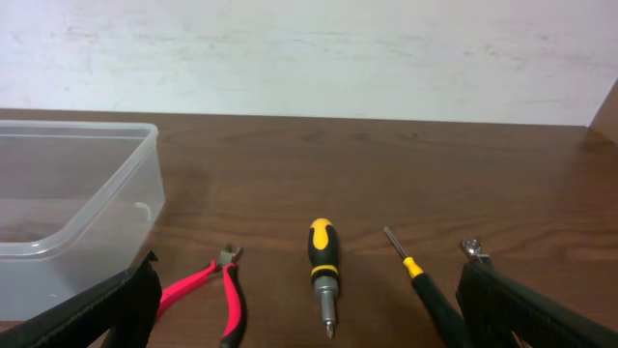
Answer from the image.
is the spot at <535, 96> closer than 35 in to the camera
yes

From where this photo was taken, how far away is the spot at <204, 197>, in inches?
15.8 in

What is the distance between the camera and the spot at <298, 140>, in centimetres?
54.1 cm

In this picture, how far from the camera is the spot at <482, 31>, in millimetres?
532 mm

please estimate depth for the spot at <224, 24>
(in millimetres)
525 mm

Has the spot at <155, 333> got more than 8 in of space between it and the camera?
yes

